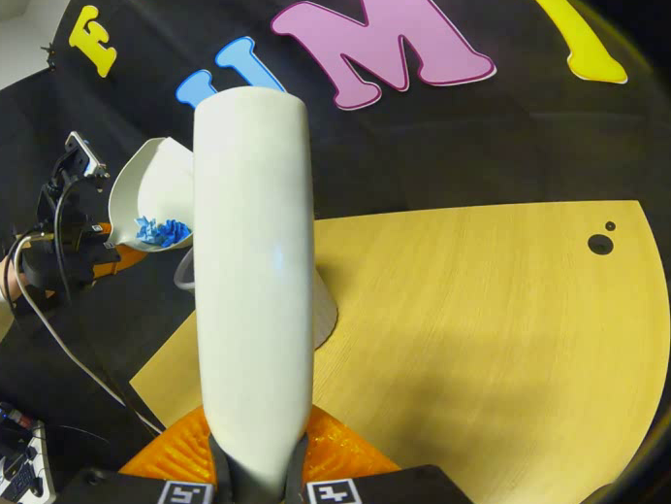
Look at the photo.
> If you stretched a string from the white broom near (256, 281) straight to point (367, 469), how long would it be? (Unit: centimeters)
7.3
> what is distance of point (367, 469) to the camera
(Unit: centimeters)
7.1
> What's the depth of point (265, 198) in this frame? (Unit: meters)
0.082
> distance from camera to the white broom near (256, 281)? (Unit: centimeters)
8.0
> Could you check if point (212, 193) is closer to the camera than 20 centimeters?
yes
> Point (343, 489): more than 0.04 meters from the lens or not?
yes
